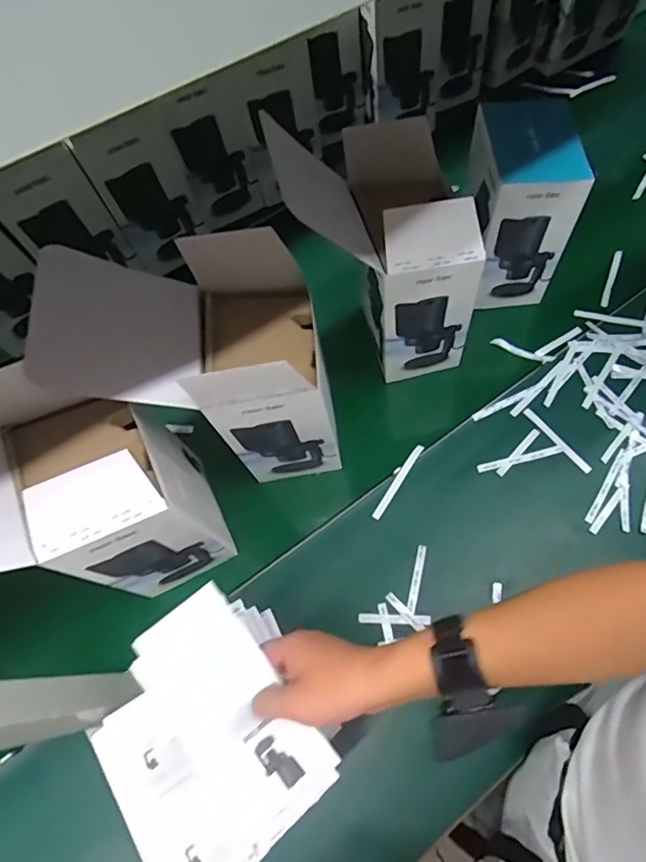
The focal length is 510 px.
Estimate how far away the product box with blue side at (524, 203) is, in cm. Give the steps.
Edge pixels: (526, 99), (539, 302)
Real size: about 28.7 cm
Size in pixels = sqrt((539 - 526)^2 + (302 - 99)^2) = 203 px
Depth = focal length * real size / size in pixels = 510 * 28.7 / 203 = 72.1 cm
